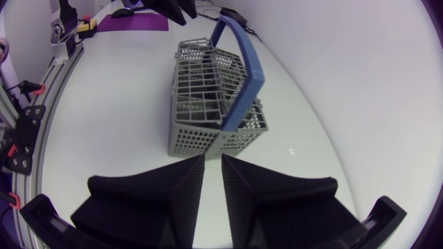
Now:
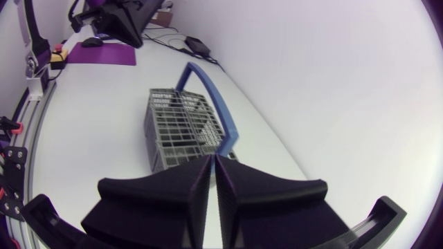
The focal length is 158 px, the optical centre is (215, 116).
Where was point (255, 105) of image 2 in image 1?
[293, 77]
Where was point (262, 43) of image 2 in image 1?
[300, 13]
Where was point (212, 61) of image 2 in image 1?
[248, 30]
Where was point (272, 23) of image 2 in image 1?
out of view
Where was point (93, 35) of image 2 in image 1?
[123, 7]
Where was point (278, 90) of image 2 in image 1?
[317, 62]
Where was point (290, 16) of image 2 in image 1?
out of view
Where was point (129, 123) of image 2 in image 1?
[156, 81]
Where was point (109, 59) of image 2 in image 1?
[140, 26]
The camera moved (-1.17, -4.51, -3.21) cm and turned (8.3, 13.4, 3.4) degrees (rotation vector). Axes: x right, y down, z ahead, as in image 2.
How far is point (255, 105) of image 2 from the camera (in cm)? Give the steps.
Match in image 1: (293, 77)
Lens distortion: too large to triangulate
Depth ≈ 80.3 cm
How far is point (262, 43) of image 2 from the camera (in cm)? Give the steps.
Match in image 1: (300, 13)
Lens distortion: too large to triangulate
Depth ≈ 74.6 cm
